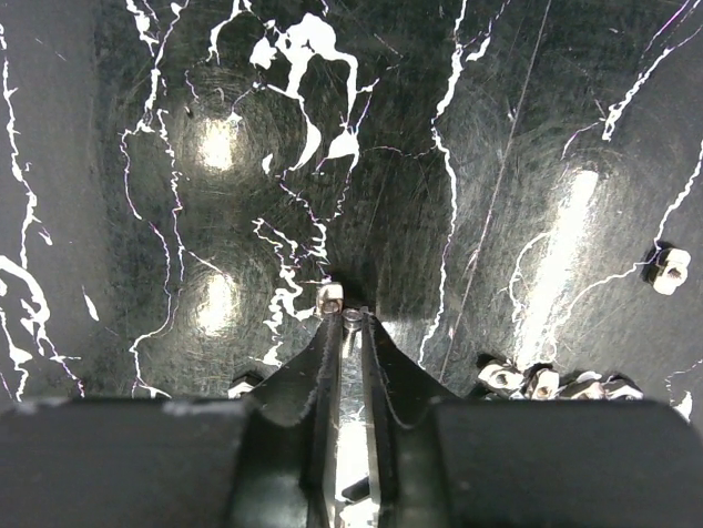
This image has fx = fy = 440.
Looking at this photo, what's the depth of the spot at (682, 184) (cm)? -> 13.2 centimetres
From this vantage point, how far off is the nuts at (670, 270) (cm)? -> 14.0 centimetres
The spot at (116, 287) or the spot at (620, 142): which one is farther away from the camera? -> the spot at (116, 287)
How far are the nuts at (670, 270) and the spot at (116, 287) from each other (cm)? -> 18.8 centimetres
How far into the scene is the spot at (617, 80), counting from the camera (cm)? -> 12.2 centimetres
Please give distance of the spot at (620, 142) from the spot at (682, 184). (Unit: cm) -> 2.5 centimetres
Measure how far the spot at (152, 351) and the spot at (617, 80) are from each other. (Unit: cm) -> 17.7 centimetres
